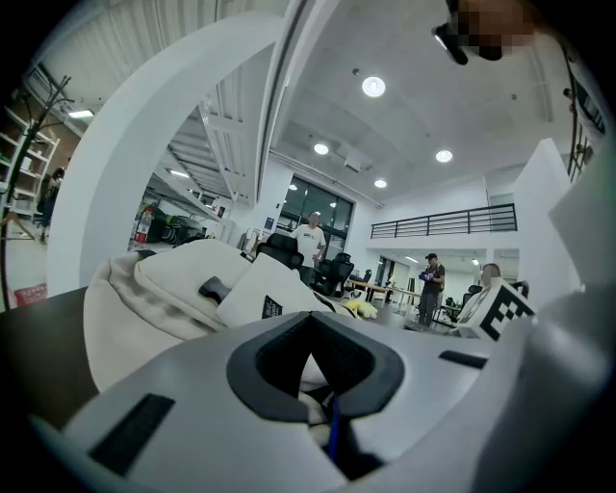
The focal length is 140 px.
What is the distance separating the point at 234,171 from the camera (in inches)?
131.85

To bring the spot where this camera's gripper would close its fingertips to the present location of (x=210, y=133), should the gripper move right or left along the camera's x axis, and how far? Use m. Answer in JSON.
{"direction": "left", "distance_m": 0.673}

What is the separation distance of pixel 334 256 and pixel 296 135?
18.793 ft

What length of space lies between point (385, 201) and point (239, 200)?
6.995 m

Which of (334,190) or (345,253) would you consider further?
(334,190)

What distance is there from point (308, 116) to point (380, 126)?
8.548 ft

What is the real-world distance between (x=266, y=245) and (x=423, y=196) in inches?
260.11

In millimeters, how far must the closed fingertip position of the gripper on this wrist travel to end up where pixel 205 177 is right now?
2076

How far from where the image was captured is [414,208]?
17.318 ft

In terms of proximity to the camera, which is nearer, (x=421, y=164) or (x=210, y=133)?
(x=210, y=133)

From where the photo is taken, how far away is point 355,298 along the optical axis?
74.1cm

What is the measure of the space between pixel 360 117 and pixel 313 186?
351.7 centimetres

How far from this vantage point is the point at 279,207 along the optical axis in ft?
18.855

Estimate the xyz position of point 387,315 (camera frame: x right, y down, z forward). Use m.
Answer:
(0.442, 0.415, 0.701)

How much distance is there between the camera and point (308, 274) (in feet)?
8.318

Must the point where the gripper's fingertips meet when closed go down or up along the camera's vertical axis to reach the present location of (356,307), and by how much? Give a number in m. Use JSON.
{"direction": "down", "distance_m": 0.261}

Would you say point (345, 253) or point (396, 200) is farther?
point (396, 200)

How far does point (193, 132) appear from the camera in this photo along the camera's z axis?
705 millimetres

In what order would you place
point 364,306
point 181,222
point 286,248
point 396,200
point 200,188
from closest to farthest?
point 364,306, point 181,222, point 286,248, point 200,188, point 396,200

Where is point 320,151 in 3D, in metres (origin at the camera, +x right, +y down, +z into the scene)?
(0.467, -3.322, 4.846)

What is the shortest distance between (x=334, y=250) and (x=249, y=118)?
243.11 inches

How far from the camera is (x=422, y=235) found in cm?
462.6

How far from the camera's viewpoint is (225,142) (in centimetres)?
225.2

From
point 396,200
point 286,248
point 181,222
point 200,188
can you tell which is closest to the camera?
point 181,222

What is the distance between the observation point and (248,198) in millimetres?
4722

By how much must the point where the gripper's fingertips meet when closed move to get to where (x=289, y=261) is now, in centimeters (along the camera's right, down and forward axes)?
(-21.4, 16.2, 142.8)

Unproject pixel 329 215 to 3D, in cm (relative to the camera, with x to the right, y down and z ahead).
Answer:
(102.3, -126.3, 684.5)
